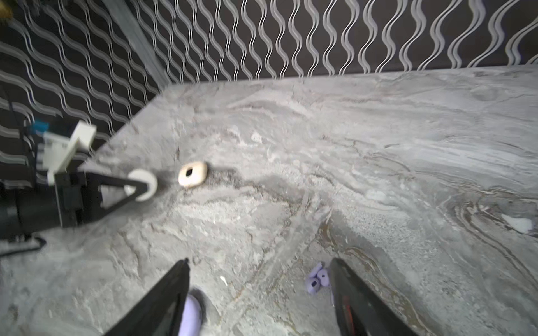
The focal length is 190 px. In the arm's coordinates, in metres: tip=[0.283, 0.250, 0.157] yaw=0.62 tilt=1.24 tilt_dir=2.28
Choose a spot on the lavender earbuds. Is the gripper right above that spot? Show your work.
Lavender earbuds: at (314, 283)
Where the gripper would land: (293, 313)
Gap right in the picture: about 0.026 m
Gap up in the picture: about 0.024 m
Picture right, in the arm's axes = (cos(yaw), sin(yaw)) = (cos(0.62), sin(0.62)) = (0.814, 0.581)
Picture up, in the arm's axes = (-sin(yaw), cos(yaw)) = (-0.581, 0.814)
Move = gap right * picture right + gap up * picture up = 0.026 * (0.814, 0.581) + 0.024 * (-0.581, 0.814) = (0.007, 0.035) m
Goal = tip + move = (0.283, 0.250) + (0.007, 0.035) = (0.290, 0.285) m
Length of the move = sqrt(0.007^2 + 0.035^2) = 0.036 m
Lined up (within 0.02 m)? 0.036 >= 0.02, so no
